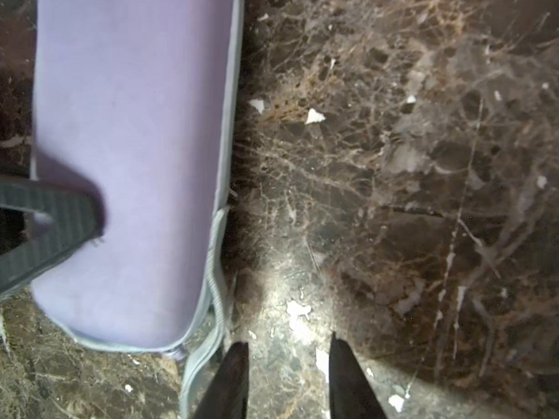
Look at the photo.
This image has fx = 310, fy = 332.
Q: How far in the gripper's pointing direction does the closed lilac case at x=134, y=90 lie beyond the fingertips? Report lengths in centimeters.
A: 5.5 cm.
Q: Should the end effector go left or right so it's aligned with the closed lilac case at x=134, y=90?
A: Left.
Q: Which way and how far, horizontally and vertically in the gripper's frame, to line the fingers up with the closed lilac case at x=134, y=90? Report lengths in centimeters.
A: Left: 5.7 cm, up: 6.5 cm.
